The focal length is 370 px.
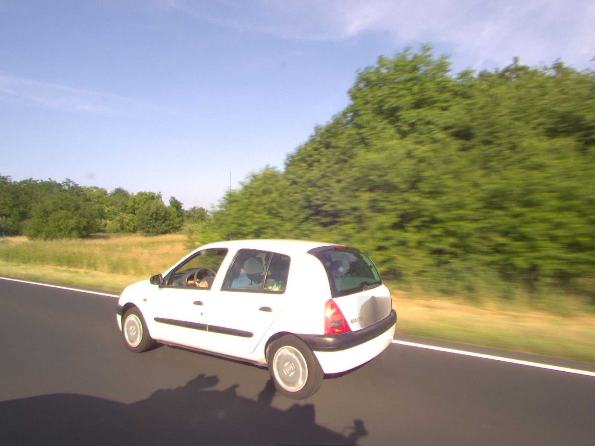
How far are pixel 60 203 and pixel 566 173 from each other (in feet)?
183

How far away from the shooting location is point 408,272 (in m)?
10.1

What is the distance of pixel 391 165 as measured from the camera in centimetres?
1261

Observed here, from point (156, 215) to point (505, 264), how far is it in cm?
5931

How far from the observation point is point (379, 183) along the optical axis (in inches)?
489

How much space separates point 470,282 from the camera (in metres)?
10.0

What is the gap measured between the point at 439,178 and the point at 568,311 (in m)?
5.30

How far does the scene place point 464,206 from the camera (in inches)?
445

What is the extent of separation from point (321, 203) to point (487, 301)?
28.0ft

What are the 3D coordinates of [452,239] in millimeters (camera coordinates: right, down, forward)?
(4750, 475, 10977)

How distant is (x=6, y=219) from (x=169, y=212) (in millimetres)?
28692

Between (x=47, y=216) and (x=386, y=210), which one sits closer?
(x=386, y=210)

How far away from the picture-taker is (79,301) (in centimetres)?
830

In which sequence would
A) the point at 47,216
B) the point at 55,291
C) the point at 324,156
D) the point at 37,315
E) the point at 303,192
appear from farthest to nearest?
1. the point at 47,216
2. the point at 324,156
3. the point at 303,192
4. the point at 55,291
5. the point at 37,315

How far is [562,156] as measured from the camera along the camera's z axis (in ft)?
30.2

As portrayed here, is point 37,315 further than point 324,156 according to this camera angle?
No

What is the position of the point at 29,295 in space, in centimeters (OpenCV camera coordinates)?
(-646, 168, 915)

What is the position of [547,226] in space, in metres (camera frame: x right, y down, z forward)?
(6.18, 0.08, 8.70)

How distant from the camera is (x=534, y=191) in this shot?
961 centimetres

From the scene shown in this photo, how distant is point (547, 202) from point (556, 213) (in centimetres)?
121

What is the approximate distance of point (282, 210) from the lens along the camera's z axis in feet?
54.6

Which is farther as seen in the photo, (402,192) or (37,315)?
(402,192)

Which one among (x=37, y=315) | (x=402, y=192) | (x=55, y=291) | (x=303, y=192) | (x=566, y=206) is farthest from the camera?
(x=303, y=192)
